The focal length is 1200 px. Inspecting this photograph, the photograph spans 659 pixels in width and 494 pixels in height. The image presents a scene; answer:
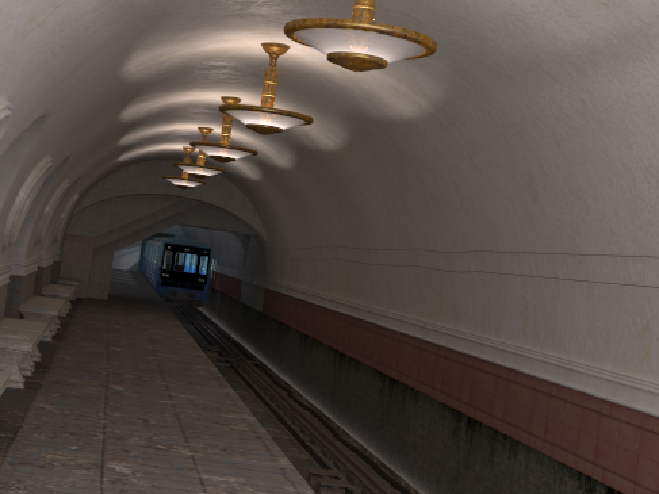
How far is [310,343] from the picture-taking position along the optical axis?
82.8ft

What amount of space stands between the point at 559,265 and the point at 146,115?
9.20 metres

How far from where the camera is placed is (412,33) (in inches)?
293

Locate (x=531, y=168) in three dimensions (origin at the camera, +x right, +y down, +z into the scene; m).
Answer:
(1.85, -0.72, 11.14)

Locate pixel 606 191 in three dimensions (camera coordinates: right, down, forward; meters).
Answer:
(2.23, -0.45, 9.79)

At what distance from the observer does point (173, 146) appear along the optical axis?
88.3ft

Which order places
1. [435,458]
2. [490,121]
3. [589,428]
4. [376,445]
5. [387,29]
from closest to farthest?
[387,29]
[589,428]
[490,121]
[435,458]
[376,445]

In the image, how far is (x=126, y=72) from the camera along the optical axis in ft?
41.3

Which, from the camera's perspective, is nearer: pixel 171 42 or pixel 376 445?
pixel 171 42

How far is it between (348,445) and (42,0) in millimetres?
13017

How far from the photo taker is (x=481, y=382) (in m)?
13.6

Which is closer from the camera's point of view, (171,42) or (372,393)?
(171,42)

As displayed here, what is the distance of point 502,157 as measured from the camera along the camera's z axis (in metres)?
11.7

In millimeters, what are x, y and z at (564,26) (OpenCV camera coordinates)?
(1627, -1528, 8380)

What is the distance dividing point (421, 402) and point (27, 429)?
277 inches

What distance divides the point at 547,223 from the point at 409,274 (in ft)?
19.1

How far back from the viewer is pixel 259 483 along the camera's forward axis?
9.46m

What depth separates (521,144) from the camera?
10996 mm

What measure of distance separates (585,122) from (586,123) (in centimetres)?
2

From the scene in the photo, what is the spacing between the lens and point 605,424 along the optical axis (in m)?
10.2

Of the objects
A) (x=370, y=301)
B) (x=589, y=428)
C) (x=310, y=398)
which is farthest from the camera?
(x=310, y=398)

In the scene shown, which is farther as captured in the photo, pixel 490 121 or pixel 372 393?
pixel 372 393

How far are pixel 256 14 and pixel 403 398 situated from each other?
25.5ft
